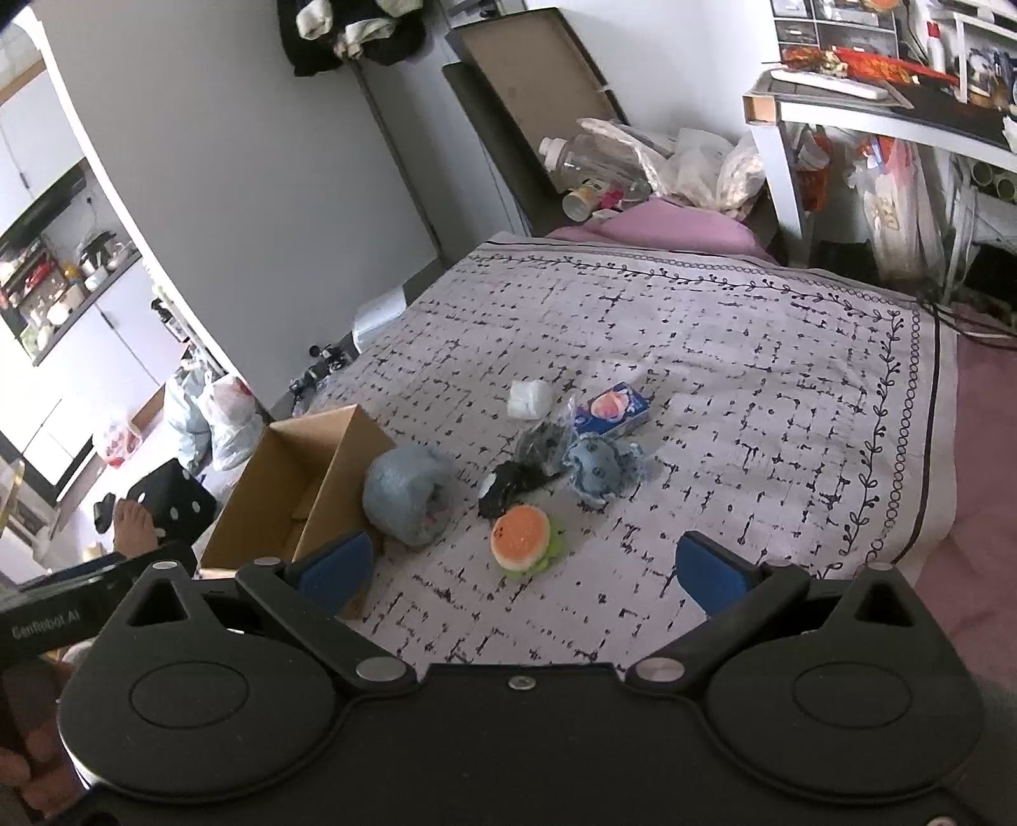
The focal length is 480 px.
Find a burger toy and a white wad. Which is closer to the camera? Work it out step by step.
Burger toy: pixel (522, 531), depth ≈ 36.6 cm
White wad: pixel (530, 398), depth ≈ 48.5 cm
Comparison: 36.6 < 48.5
Closer to the camera: burger toy
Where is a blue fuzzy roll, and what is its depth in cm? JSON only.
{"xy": [408, 493], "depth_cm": 39.5}
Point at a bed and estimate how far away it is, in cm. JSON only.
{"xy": [730, 355], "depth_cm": 46.0}
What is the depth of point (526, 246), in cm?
76.4
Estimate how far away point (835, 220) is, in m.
0.792
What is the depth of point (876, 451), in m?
0.336
